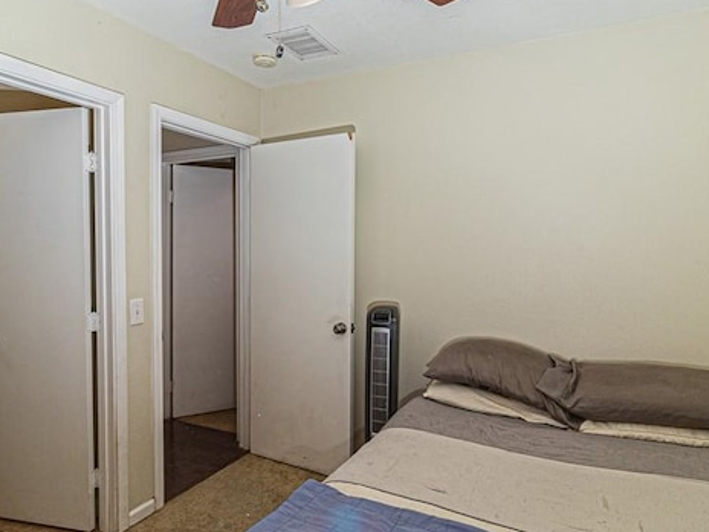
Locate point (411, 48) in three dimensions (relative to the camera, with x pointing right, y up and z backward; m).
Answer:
(0.32, 1.23, -2.57)

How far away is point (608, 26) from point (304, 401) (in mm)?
2679

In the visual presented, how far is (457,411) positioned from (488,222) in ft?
3.49

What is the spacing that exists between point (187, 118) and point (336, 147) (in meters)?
0.87

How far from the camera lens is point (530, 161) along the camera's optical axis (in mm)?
2504

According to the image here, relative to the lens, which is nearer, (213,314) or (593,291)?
(593,291)

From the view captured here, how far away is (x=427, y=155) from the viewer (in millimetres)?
2769

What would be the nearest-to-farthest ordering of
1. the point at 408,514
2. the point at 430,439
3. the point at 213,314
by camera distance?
the point at 408,514 → the point at 430,439 → the point at 213,314

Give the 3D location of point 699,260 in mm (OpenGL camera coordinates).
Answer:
(1616, 27, -2177)

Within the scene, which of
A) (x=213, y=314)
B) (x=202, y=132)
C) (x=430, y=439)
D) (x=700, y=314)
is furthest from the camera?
(x=213, y=314)

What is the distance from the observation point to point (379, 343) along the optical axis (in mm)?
2680

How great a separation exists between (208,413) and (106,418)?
180 cm

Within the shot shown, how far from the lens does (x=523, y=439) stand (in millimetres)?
1898

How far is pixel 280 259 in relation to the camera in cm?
300

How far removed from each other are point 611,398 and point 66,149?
2.73m

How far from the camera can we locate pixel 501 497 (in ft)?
4.79

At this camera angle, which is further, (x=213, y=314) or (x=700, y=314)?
(x=213, y=314)

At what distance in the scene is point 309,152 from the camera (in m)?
2.86

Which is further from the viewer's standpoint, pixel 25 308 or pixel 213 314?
pixel 213 314

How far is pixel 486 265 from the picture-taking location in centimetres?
263

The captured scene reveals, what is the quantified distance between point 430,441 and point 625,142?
1.73 meters

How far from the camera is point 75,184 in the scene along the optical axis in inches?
87.0

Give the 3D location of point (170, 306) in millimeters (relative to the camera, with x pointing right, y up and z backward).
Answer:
(-1519, -330, -3805)
